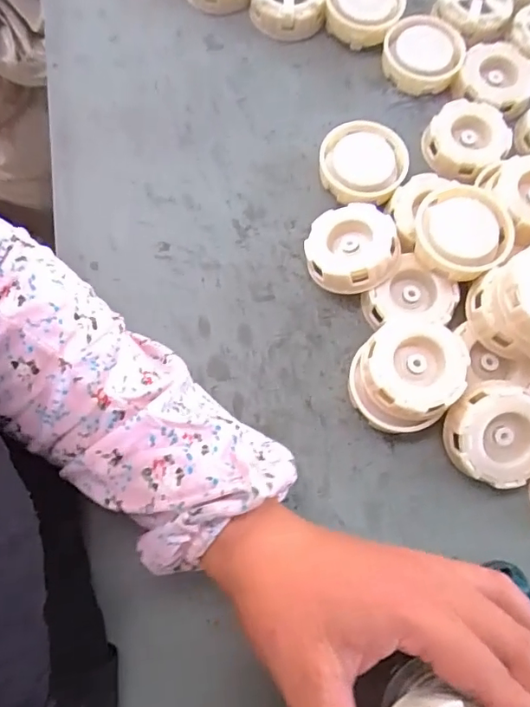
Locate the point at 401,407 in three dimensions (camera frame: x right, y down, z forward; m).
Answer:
(0.081, 0.032, 0.310)

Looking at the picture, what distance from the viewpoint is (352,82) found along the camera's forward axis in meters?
0.423

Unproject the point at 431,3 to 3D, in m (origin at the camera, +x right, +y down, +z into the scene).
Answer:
(0.147, -0.308, 0.456)

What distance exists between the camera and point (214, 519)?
9.49 inches

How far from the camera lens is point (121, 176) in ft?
1.254

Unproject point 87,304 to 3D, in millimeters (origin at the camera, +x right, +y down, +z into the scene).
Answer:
(-95, -26, 283)

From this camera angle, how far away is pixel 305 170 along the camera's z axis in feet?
1.294

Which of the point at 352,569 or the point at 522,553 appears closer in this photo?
the point at 352,569

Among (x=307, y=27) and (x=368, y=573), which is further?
(x=307, y=27)

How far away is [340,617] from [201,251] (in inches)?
9.90

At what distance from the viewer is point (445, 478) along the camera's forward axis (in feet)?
1.083

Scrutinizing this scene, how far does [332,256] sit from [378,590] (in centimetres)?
21.2

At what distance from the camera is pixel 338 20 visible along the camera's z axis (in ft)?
1.388

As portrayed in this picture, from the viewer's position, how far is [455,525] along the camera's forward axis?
12.64 inches

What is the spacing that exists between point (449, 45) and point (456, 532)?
366 millimetres

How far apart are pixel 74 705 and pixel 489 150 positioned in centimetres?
43.6

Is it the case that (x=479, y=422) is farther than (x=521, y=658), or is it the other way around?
(x=479, y=422)

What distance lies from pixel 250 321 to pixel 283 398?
0.194ft

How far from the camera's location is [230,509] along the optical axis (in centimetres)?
23.8

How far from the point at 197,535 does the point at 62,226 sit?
23.6 centimetres

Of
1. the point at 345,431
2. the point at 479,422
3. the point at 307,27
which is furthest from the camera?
the point at 307,27

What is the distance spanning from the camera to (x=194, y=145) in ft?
1.301

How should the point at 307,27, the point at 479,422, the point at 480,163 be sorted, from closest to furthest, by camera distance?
the point at 479,422 → the point at 480,163 → the point at 307,27
